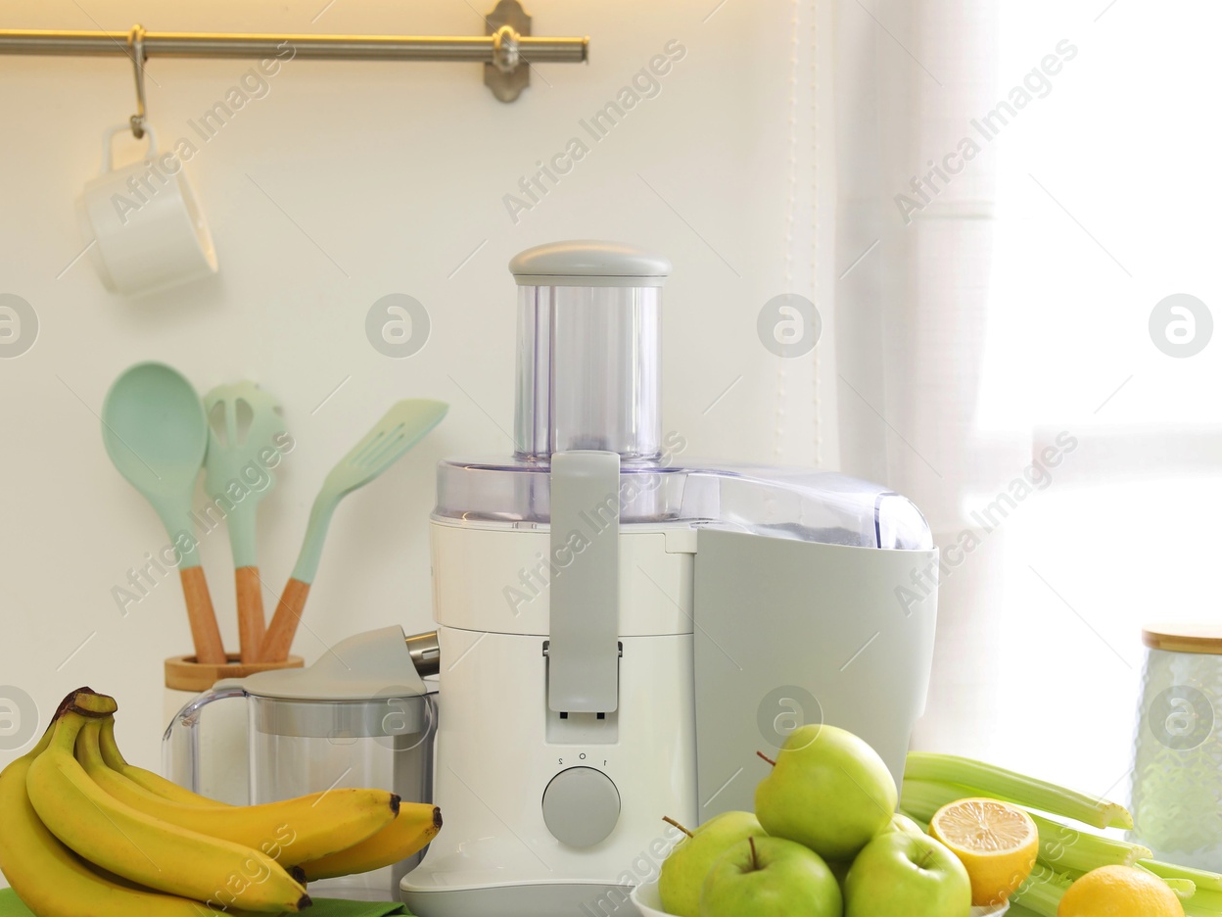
> Which is further off, the clear plastic lid at 698,501 or the mint green spoon at 165,473?
The mint green spoon
> How long would a straight line from the yellow banana at 255,823 to the mint green spoon at 165,473 be?
36.2 cm
> How far apart are the bunch of banana at 170,842 and the clear plastic lid at 698,501 in real space, point to point?
34.2 cm
> How far away from the viewer does the bunch of banana at 170,842 sit?
110.1 cm
> I want to know how far the yellow banana at 255,823 is from the camera.
113.4 cm
> What's the range from the camera to the surface at 757,706?
116.2 cm
> Verify: the surface at 333,684 has smaller depth from the camera than the surface at 1053,671.
Yep
